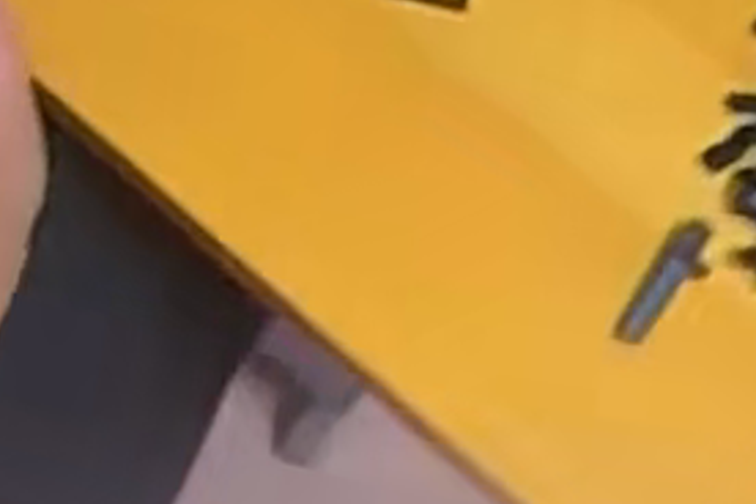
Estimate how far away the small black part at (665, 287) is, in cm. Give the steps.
Edges: (707, 222), (625, 345)
True span ≈ 3.5 cm
Apparent span = sqrt((707 - 625)^2 + (345 - 222)^2) = 148 px
Focal length ≈ 1960 px
Distance from the camera = focal length * true span / apparent span = 1960 * 3.5 / 148 = 46.4 cm
